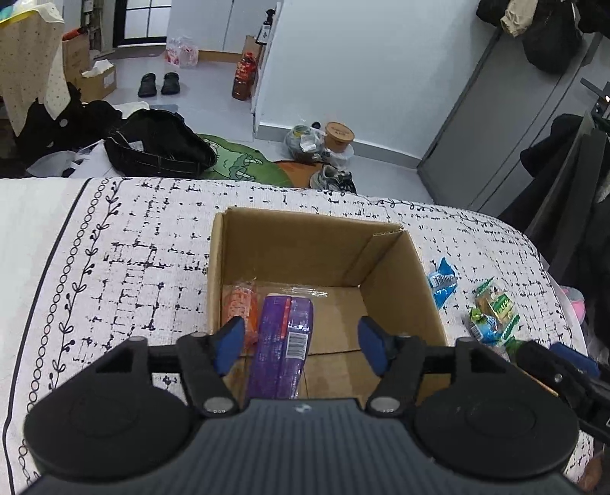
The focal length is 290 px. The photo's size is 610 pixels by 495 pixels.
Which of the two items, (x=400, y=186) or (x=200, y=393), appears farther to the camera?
(x=400, y=186)

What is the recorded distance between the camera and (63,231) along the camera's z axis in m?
0.237

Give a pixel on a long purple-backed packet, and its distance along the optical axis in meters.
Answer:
(280, 334), 0.216 meters

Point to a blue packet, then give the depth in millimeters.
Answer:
(442,282), 305 millimeters

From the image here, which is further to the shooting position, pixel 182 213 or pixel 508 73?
pixel 508 73

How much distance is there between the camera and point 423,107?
3.897 feet

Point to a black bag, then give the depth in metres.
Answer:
(160,147), 0.776 metres

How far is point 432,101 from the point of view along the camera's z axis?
1158mm

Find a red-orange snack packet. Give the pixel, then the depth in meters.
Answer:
(241, 305), 0.230 meters

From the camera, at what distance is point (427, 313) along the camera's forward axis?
19.4 cm

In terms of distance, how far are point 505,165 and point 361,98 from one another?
71.6 cm

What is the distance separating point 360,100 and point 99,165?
1122 mm

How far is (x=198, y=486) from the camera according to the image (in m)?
0.034

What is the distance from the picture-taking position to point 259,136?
4.086 ft

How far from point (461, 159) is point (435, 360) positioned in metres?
1.394

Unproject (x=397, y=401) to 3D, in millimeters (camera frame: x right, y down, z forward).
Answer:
(23, 36, 60)

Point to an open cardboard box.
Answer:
(397, 274)

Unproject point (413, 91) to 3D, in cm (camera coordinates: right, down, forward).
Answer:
(53.2, -77.9, 112.0)

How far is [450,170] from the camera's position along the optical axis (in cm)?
124.2

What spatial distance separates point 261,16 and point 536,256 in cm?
227.8

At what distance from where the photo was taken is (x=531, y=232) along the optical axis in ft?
1.537

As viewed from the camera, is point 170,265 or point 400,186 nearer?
point 170,265
